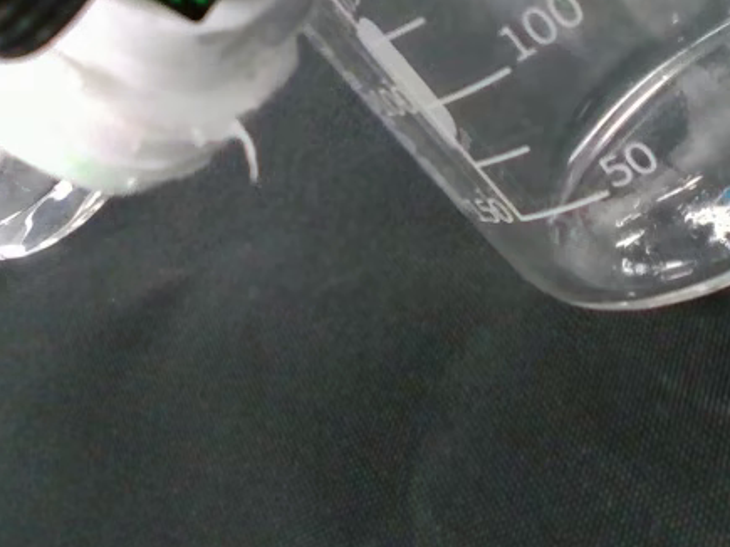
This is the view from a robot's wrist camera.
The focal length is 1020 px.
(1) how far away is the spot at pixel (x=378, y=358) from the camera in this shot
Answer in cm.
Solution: 16.1 cm or so.
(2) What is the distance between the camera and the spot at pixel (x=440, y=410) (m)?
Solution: The camera is 0.149 m from the spot at pixel (x=440, y=410).
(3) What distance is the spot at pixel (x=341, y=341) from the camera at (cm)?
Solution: 16.8 cm or so.
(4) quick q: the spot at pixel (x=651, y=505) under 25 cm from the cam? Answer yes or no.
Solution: yes
